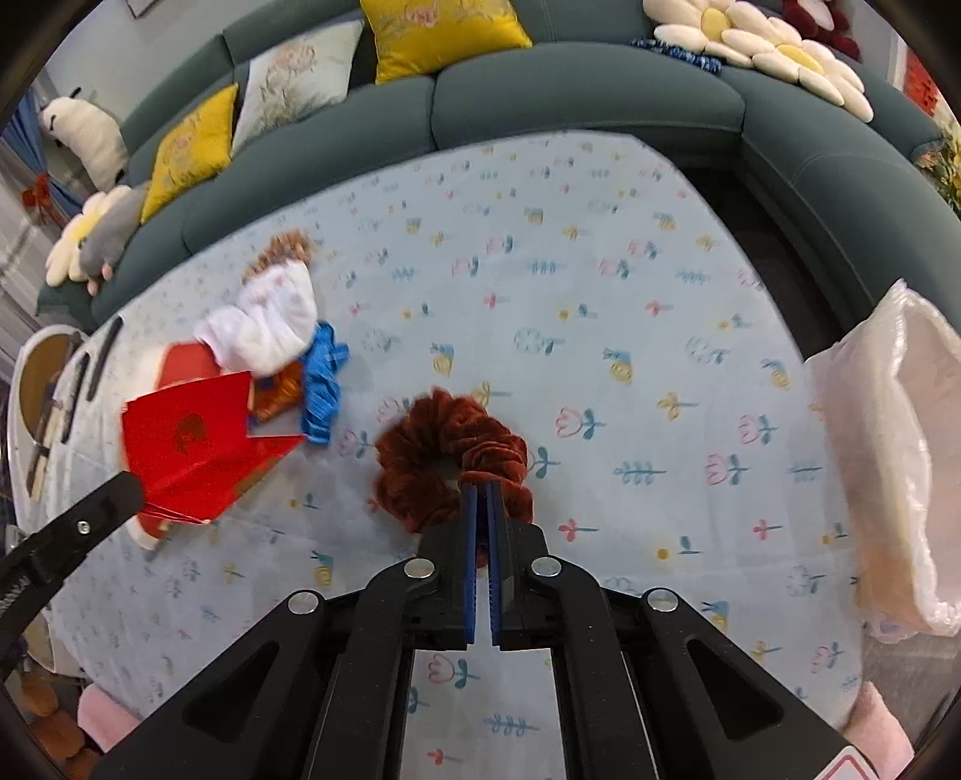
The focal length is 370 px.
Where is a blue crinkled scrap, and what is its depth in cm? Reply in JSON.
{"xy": [322, 390], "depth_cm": 20.0}
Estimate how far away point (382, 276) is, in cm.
25.3
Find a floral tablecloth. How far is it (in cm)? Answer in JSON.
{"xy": [601, 270], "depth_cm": 21.5}
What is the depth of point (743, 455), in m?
0.151
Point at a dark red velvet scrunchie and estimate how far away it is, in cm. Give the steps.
Pixel: (442, 450)
Endpoints: (379, 465), (527, 451)
Apparent size = √((527 - 379)² + (465 - 451)²) = 149 px
Physical size ≈ 6.8 cm
Distance = focal length · physical size / apparent size = 370 · 6.8 / 149 = 16.9 cm
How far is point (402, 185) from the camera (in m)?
0.311
